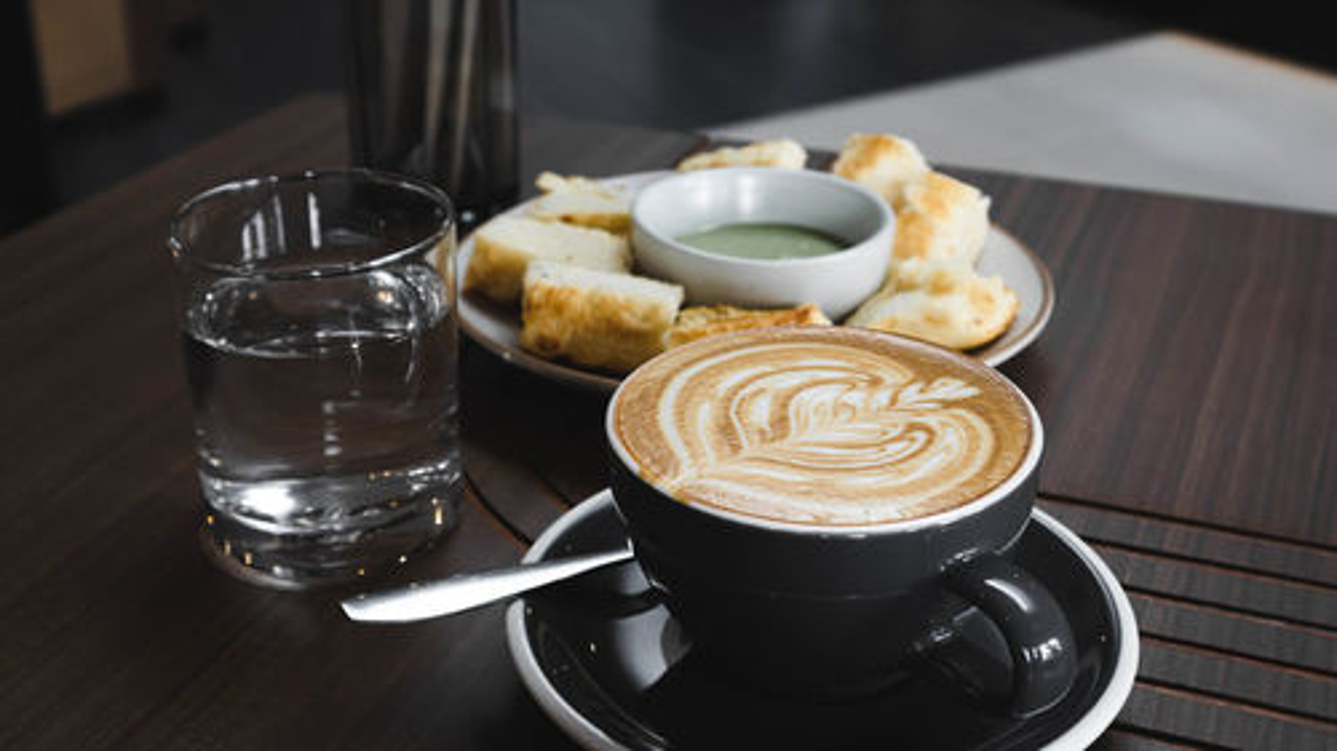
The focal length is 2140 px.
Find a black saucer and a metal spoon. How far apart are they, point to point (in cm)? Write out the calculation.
Black saucer: pixel (693, 706), depth ≈ 51.9 cm
Metal spoon: pixel (471, 589), depth ≈ 52.4 cm
Gap across the image ≈ 6.1 cm
Depth gap = 52.4 − 51.9 = 0.5 cm
Straight-line distance = √(gap across the image² + depth gap²) = √(6.1² + 0.5²) = 6.1 cm
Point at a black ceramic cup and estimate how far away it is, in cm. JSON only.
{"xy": [851, 589], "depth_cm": 49.3}
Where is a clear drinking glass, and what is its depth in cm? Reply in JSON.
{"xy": [319, 370], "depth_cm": 57.3}
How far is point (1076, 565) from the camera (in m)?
0.550
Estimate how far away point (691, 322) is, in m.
0.686
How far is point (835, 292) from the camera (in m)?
0.705
